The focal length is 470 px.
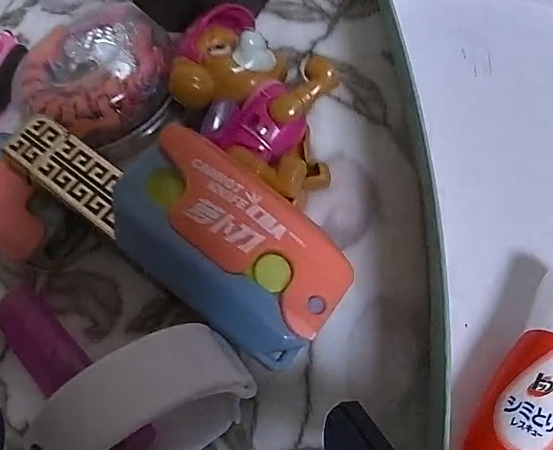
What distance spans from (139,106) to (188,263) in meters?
0.074

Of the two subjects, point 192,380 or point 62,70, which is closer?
point 192,380

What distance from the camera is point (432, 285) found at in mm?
127

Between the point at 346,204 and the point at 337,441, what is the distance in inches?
3.18

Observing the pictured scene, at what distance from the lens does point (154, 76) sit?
0.538ft

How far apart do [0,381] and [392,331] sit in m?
0.136

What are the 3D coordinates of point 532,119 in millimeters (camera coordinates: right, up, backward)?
(104, 43, -165)

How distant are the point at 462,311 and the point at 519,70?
110 millimetres

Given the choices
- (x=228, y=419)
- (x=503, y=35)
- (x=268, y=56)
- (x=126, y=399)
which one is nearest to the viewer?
(x=126, y=399)

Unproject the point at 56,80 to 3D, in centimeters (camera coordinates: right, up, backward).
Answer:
(-8.4, 6.0, -16.7)

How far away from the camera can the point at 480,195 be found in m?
0.153

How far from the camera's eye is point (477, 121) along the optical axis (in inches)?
6.53

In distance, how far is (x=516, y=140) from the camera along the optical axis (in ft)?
0.529

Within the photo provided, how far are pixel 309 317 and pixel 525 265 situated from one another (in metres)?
0.078

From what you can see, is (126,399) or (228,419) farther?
(228,419)

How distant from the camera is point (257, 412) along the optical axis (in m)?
0.132

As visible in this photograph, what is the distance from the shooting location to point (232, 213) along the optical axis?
0.414ft

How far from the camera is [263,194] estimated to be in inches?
5.18

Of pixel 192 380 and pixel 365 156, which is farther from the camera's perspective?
pixel 365 156

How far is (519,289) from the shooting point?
5.43 inches

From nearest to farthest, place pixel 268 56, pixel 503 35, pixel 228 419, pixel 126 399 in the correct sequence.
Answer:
pixel 126 399, pixel 228 419, pixel 268 56, pixel 503 35

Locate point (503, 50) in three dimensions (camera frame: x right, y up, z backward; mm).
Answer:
(104, 77, -181)

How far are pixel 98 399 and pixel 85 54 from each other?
0.139 meters
